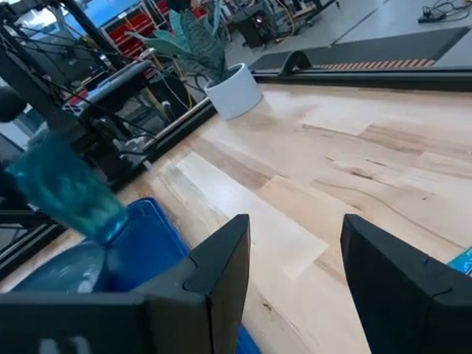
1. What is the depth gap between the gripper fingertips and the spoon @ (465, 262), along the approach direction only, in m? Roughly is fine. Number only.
0.09
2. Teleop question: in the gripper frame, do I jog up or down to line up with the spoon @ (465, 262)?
down
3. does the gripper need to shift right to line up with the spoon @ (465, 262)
Yep.
